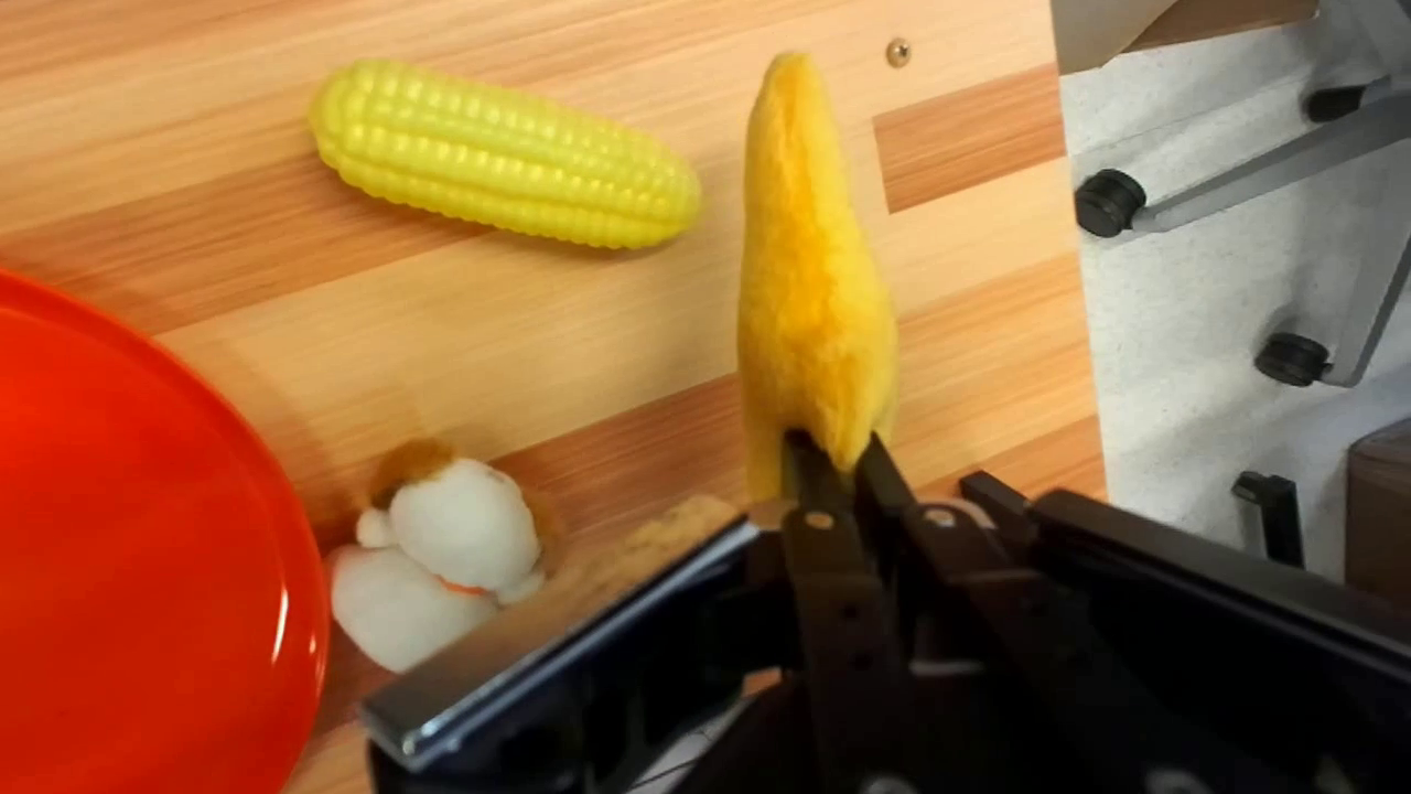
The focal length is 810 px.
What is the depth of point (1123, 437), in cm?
98.3
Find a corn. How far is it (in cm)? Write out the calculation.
Position in the image: (467, 150)
Opposite edges: (309, 112), (699, 205)
Size in the image = sqrt((699 - 309)**2 + (205 - 112)**2) = 401 px
True size ~ 8.9 cm
Depth = focal length * true size / size in the image = 810 * 8.9 / 401 = 18.0 cm
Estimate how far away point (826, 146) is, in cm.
16.6
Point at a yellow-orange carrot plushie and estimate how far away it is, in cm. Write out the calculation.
Position in the image: (816, 301)
Opposite edges: (742, 278), (877, 272)
Size in the image = sqrt((877 - 742)**2 + (278 - 272)**2) = 135 px
True size ~ 2.8 cm
Depth = focal length * true size / size in the image = 810 * 2.8 / 135 = 16.8 cm
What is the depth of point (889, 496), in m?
0.137
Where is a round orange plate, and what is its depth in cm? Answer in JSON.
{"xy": [163, 604], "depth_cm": 20.8}
